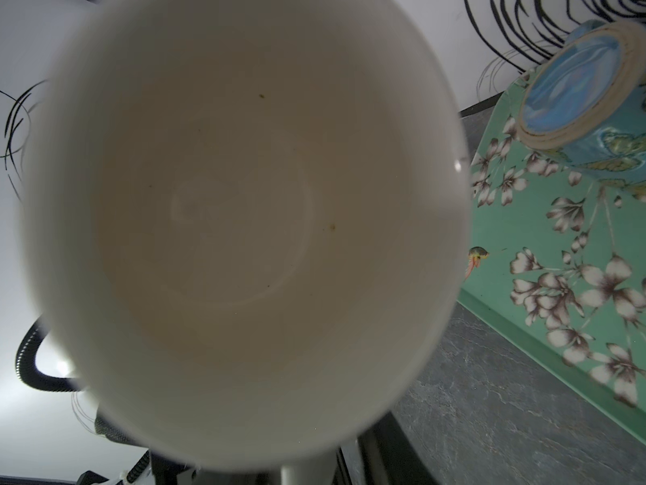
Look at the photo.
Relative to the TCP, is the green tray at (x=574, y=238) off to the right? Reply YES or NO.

YES

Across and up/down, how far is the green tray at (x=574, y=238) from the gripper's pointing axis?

It's 10.4 inches right and 1.3 inches down in the gripper's frame.

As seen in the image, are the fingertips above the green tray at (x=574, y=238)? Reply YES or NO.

NO.

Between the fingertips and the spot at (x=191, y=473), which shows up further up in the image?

The fingertips are further up in the image.

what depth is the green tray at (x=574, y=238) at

I'd estimate 10.8 inches.

